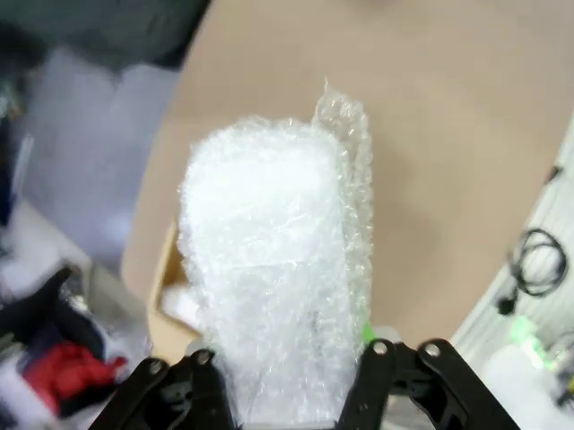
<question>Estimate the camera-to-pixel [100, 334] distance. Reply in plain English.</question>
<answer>Roughly 140 cm.</answer>
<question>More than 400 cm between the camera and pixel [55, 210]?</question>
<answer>no</answer>
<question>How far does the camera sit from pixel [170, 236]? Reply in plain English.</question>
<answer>Close to 45 cm.</answer>
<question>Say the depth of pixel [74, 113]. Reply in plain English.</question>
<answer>Roughly 165 cm from the viewpoint.</answer>
